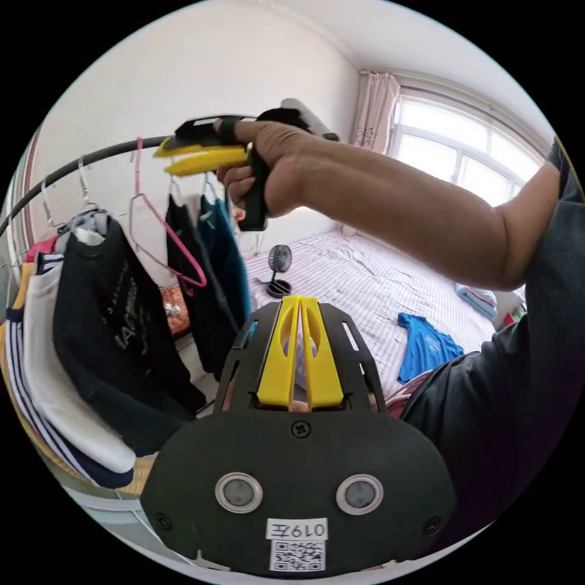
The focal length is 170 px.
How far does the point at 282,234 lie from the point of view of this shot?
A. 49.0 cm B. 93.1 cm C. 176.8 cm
C
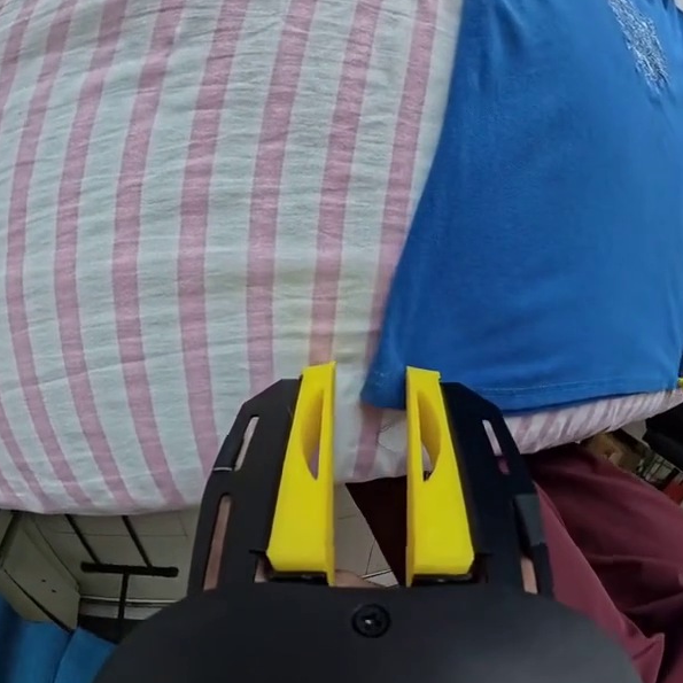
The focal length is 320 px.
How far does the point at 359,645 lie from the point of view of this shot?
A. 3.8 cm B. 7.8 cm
A
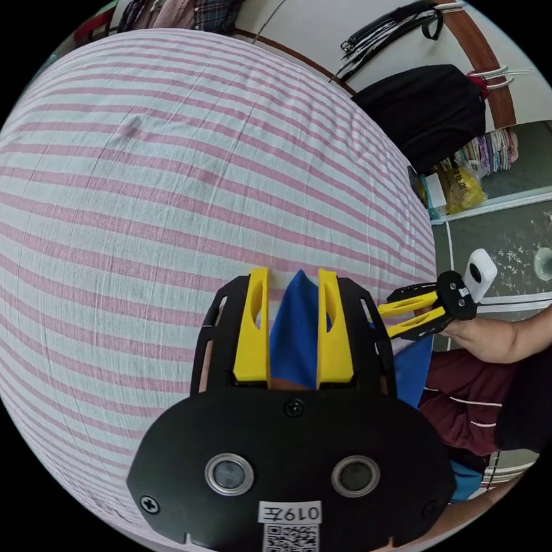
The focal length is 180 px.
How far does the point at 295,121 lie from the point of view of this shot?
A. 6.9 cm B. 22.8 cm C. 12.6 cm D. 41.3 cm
B
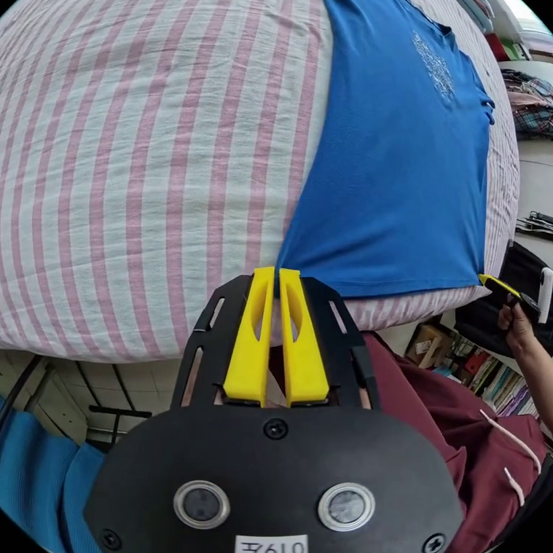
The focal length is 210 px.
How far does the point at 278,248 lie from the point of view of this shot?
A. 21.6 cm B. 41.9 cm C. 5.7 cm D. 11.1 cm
A
